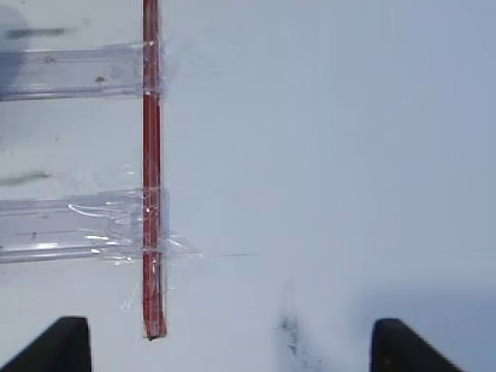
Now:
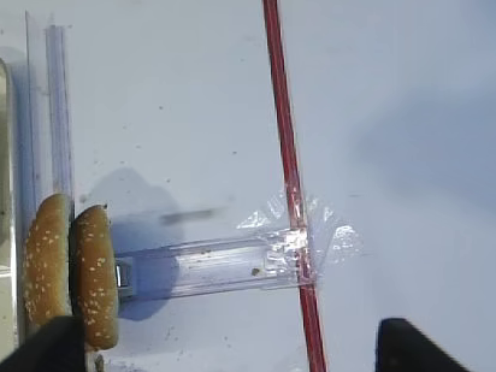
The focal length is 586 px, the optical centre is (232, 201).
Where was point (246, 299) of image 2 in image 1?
[85, 104]
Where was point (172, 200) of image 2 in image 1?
[23, 18]
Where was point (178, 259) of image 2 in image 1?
[18, 65]
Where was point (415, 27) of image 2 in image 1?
out of view
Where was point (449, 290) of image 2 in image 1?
[292, 105]
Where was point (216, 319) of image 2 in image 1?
[48, 121]
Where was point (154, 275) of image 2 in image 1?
out of view
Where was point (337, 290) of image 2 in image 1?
[182, 101]
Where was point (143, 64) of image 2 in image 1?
out of view
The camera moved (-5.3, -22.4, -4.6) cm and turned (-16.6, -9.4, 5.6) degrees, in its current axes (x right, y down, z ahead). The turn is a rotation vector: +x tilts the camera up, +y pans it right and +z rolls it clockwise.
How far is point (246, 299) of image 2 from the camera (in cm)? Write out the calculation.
Same point in image 1: (85, 104)
Lens distortion: small
Without the rotation = (85, 104) rotated by (16.6, 9.4, -5.6) degrees = (158, -67)
Parallax in y = -67 - 299 = -366 px
Pixels from centre = -67 - 201 = -268 px
Depth = (focal length · move down - pixels from centre · move ahead) / parallax = (586 · (-22.4) - (-268) · (-4.6)) / (-366) = (-13126.4 - 1232.8) / (-366) = -14359.2 / (-366) = 39.2 cm
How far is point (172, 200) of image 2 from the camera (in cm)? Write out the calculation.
Same point in image 1: (23, 18)
Lens distortion: small
Without the rotation = (23, 18) rotated by (16.6, 9.4, -5.6) degrees = (79, -158)
Parallax in y = -158 - 200 = -358 px
Pixels from centre = -158 - 201 = -359 px
Depth = (focal length · move down - pixels from centre · move ahead) / parallax = (586 · (-22.4) - (-359) · (-4.6)) / (-358) = (-13126.4 - 1651.4) / (-358) = -14777.8 / (-358) = 41.3 cm
